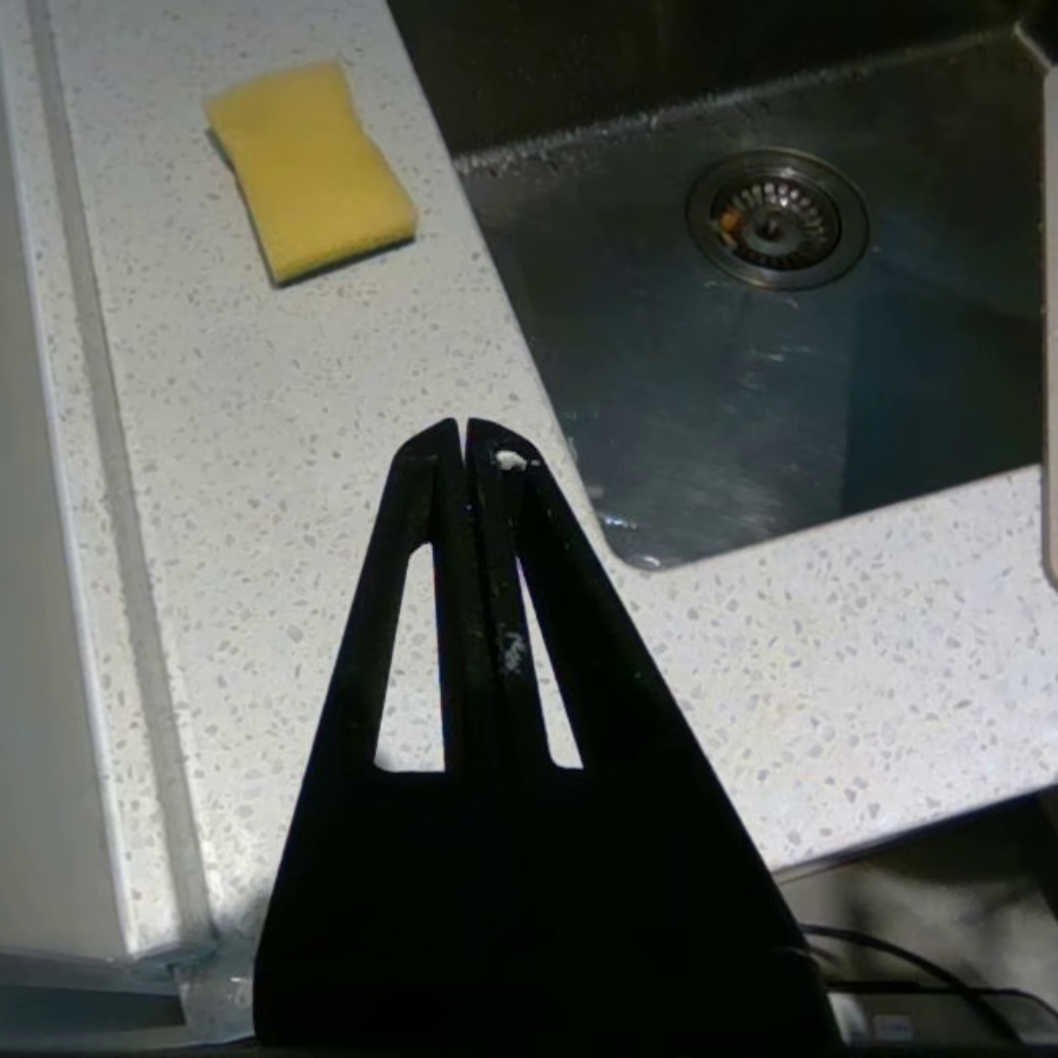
Operator: Does the sponge measure narrower than 1.2 in?
A. No B. Yes
Robot: A.
Operator: To be horizontally centred in the wrist-camera photo, does the sponge need to move right or left?
A. left B. right
Robot: B.
